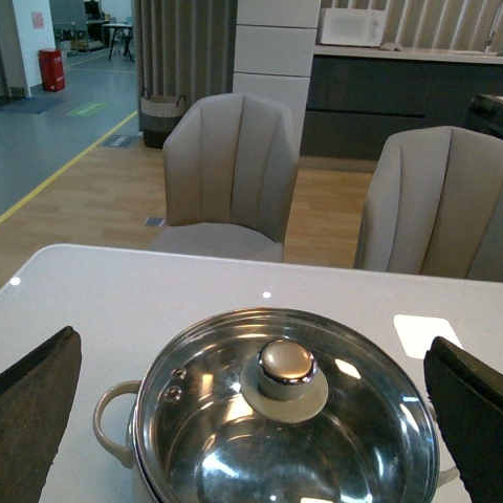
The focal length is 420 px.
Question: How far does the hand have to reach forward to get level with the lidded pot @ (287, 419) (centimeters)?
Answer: 14.0 centimeters.

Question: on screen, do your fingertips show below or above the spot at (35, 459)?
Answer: Above.

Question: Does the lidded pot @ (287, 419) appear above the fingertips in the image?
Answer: No.

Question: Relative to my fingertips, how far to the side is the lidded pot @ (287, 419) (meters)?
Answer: Right 0.050 meters.

